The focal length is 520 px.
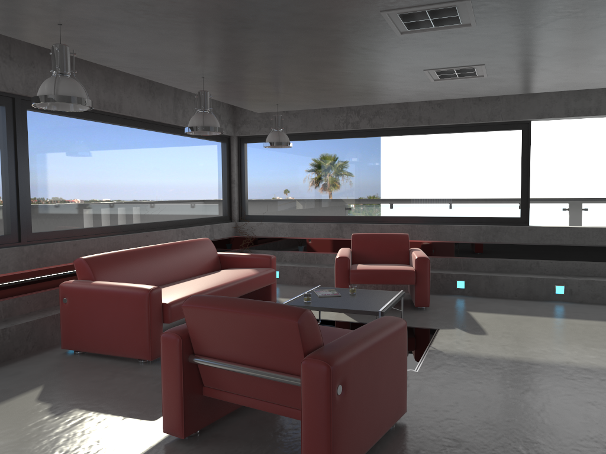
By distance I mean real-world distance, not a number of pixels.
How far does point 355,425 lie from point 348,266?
154 inches

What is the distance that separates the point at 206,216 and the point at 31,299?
357cm

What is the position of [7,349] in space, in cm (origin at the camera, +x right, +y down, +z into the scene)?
(-263, 109, 467)

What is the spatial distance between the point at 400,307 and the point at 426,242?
5.29ft

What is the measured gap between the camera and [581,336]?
17.3 feet

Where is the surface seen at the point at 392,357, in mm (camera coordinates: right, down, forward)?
(533, 779, 3120)

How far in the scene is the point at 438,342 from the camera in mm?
5111

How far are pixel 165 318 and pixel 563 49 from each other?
4095mm

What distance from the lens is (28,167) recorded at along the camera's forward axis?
532 cm

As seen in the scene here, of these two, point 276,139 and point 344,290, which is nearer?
point 344,290

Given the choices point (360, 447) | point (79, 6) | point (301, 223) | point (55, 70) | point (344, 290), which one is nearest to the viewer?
point (360, 447)

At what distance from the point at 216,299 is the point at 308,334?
60cm

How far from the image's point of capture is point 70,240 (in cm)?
581

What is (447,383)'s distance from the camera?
13.2 feet

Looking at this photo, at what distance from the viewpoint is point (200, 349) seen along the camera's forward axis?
306 cm

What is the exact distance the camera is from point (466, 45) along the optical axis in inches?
167

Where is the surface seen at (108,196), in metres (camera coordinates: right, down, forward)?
(-2.39, -0.38, 6.46)

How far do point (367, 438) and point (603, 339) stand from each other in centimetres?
350

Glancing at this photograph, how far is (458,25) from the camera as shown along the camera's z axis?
12.2 feet

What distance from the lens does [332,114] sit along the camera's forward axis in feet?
27.4

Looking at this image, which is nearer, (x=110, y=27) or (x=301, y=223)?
(x=110, y=27)

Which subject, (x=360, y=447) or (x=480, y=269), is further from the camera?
(x=480, y=269)

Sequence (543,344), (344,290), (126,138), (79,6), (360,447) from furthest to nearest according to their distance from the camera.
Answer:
(126,138) > (344,290) > (543,344) > (79,6) > (360,447)
